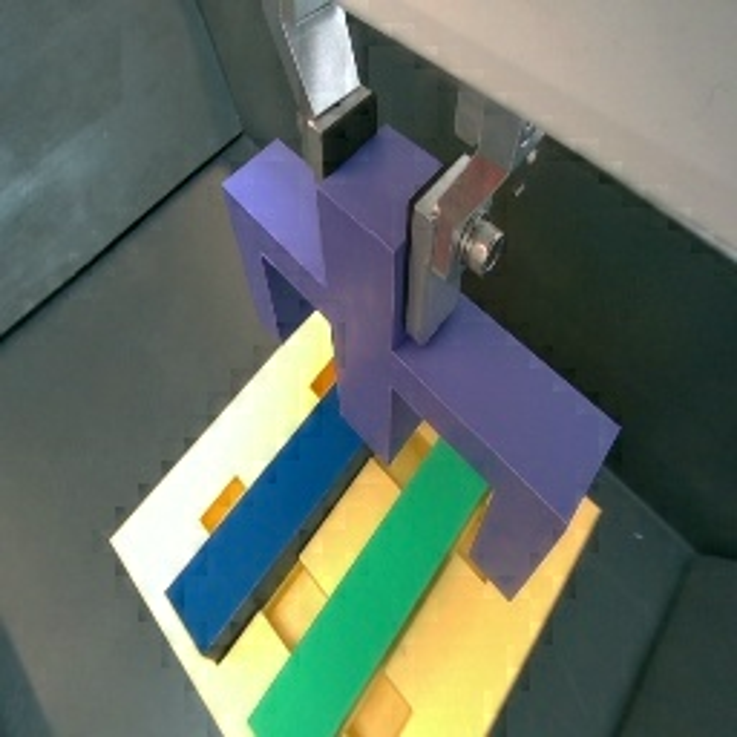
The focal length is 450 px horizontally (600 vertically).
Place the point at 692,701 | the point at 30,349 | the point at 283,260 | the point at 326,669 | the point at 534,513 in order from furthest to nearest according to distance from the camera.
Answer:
the point at 30,349
the point at 692,701
the point at 326,669
the point at 283,260
the point at 534,513

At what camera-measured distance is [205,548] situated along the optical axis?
0.871ft

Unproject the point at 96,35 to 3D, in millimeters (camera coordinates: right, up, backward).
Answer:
(-267, 252, -450)

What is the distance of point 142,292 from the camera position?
0.44 meters

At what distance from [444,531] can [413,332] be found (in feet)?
0.48

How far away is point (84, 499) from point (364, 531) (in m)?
0.24

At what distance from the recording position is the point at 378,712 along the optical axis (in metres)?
0.27

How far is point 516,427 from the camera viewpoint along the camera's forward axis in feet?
0.46

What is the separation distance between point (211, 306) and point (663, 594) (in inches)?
16.41

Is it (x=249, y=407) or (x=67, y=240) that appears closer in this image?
(x=249, y=407)

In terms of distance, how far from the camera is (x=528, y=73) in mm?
69

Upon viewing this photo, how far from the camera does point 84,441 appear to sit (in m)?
0.38

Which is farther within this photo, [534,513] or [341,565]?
[341,565]

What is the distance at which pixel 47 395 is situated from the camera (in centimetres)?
40.2

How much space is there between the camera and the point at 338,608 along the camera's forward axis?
251 millimetres

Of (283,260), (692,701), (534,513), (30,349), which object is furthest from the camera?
(30,349)

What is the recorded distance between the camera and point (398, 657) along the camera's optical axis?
0.869ft

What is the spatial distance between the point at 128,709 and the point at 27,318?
0.984 feet

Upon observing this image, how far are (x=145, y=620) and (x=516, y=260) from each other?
34.4 cm

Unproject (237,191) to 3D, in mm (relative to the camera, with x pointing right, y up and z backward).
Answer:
(-53, 57, -193)

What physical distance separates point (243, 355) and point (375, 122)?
0.961 ft

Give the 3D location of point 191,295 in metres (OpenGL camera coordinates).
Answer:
(-0.166, 0.054, -0.441)
